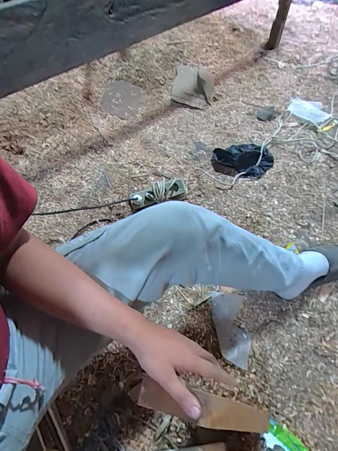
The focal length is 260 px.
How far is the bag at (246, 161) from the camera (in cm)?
108.0
